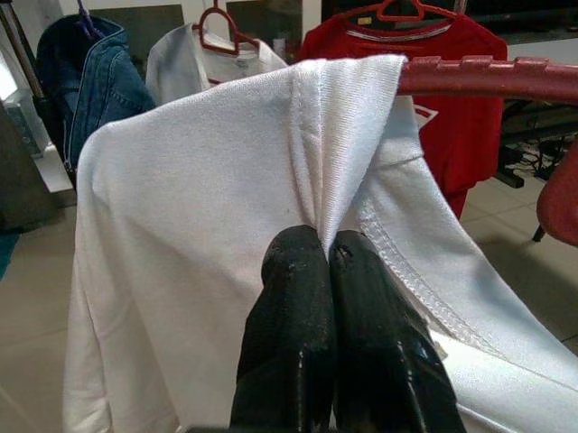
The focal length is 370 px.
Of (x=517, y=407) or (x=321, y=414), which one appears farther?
(x=517, y=407)

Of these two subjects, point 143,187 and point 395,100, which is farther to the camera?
point 143,187

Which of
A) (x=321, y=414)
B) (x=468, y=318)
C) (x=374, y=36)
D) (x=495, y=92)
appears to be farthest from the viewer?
(x=374, y=36)

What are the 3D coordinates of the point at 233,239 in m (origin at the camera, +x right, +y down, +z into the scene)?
(-0.019, 0.007, 0.119)

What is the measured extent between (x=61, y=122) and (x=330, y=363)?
629mm

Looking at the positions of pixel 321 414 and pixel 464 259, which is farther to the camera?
pixel 464 259

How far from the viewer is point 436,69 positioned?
0.086 meters

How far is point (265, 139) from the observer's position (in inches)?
4.24

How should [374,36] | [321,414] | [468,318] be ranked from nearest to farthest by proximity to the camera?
1. [321,414]
2. [468,318]
3. [374,36]

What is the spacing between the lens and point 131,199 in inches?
5.45

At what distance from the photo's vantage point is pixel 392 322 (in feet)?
0.204

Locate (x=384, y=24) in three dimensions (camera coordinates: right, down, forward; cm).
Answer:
(16.3, -34.5, 65.8)

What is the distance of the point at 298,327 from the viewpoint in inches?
2.37

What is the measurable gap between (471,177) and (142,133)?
0.692m

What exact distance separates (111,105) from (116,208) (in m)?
0.394

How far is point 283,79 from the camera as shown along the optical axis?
0.324ft

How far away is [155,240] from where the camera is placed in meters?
0.141

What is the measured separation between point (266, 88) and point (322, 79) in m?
0.017

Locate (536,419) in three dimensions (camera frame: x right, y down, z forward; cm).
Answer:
(5.8, 4.8, 8.9)

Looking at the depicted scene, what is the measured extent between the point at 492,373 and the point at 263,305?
7.7 cm

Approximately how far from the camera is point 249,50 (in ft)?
1.855

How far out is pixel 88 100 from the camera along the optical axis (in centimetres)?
47.0
